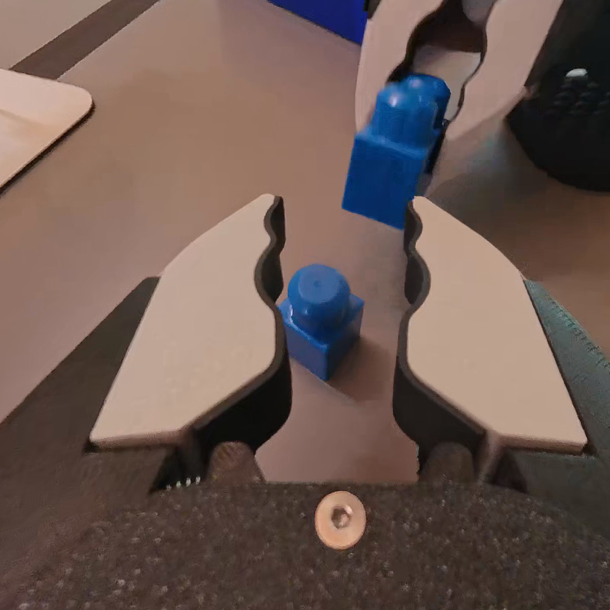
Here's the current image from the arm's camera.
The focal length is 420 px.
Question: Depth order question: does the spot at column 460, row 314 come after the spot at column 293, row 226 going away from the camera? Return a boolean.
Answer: False

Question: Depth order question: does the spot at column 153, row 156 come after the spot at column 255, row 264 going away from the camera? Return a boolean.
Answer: True

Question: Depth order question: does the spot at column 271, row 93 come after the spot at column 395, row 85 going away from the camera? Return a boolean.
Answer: True

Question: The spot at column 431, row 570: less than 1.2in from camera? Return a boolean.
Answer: False

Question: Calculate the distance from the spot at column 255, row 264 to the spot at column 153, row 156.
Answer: 9.9in.

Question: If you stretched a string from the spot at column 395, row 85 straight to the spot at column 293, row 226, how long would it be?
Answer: 4.9in.

